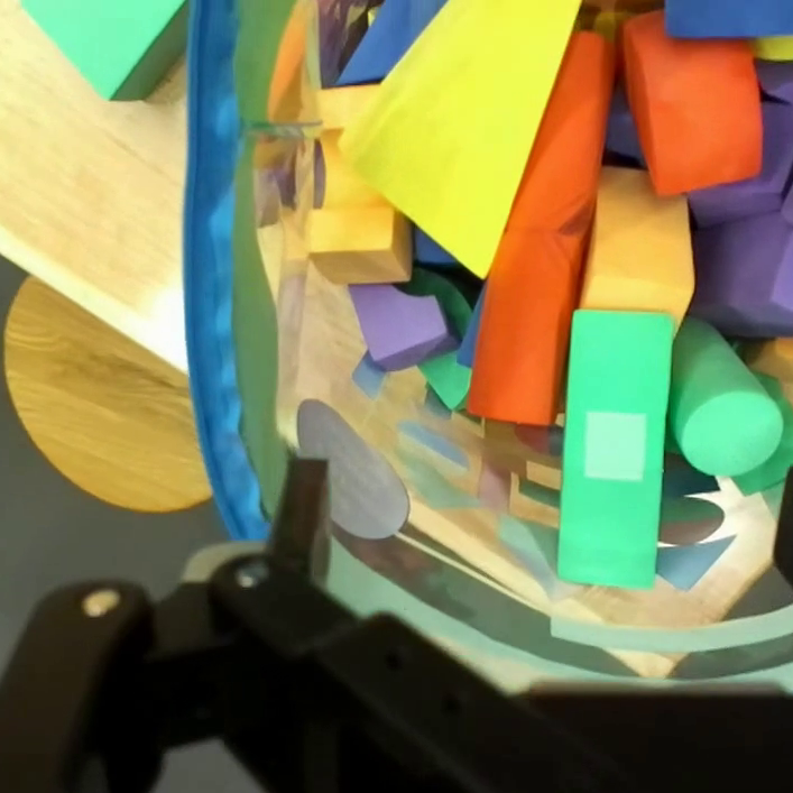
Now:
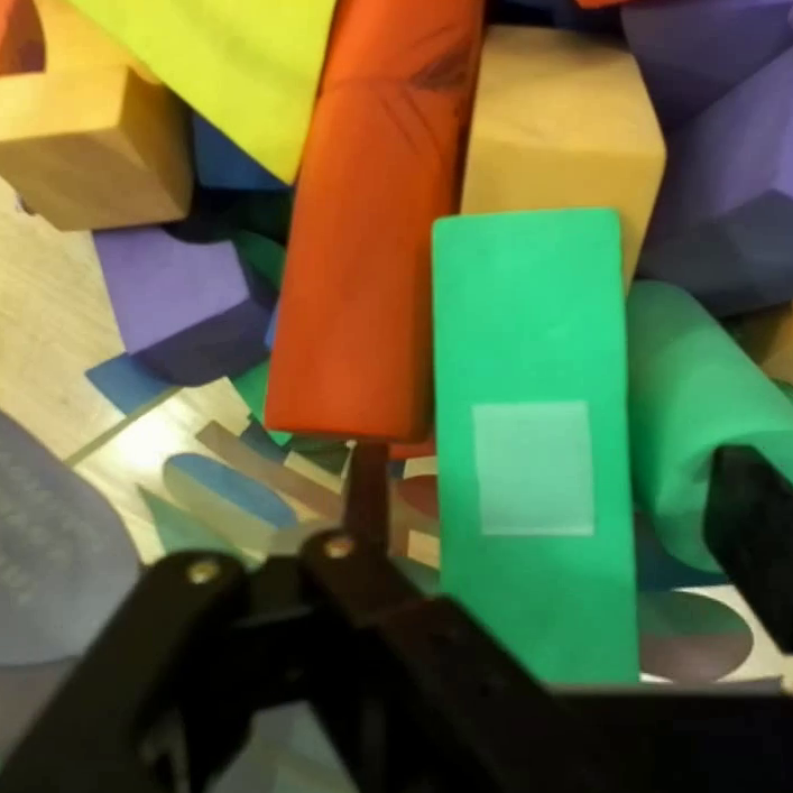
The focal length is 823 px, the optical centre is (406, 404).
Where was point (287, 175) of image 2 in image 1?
[480, 274]
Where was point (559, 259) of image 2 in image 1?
[636, 341]
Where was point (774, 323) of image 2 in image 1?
[762, 344]
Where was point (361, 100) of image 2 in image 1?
[529, 239]
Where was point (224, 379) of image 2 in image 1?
[414, 366]
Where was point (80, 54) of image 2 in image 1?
[356, 191]
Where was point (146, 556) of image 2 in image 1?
[406, 483]
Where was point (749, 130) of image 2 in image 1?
[751, 252]
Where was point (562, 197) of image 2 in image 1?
[640, 305]
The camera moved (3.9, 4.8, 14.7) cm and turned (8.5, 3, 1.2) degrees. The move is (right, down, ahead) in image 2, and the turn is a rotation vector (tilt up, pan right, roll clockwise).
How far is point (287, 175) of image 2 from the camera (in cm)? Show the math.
Match in image 1: (480, 274)
Lens distortion: small
Without the rotation = (480, 274) rotated by (-8.5, -3, -1.2) degrees = (435, 396)
Shift in y = 396 - 175 = 221 px
Pixels from centre = 396 - 404 = -8 px
Depth = (focal length * move down - pixels from centre * move ahead) / shift = (823 * 4.8 - (-8) * 14.7) / 221 = (3950.4 - (-117.6)) / 221 = 4068 / 221 = 18.4 cm
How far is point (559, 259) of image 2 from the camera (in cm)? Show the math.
Match in image 1: (636, 341)
Lens distortion: small
Without the rotation = (636, 341) rotated by (-8.5, -3, -1.2) degrees = (590, 459)
Shift in y = 459 - 259 = 200 px
Pixels from centre = 459 - 404 = 55 px
Depth = (focal length * move down - pixels from centre * move ahead) / shift = (823 * 4.8 - 55 * 14.7) / 200 = (3950.4 - 808.5) / 200 = 3141.9 / 200 = 15.7 cm
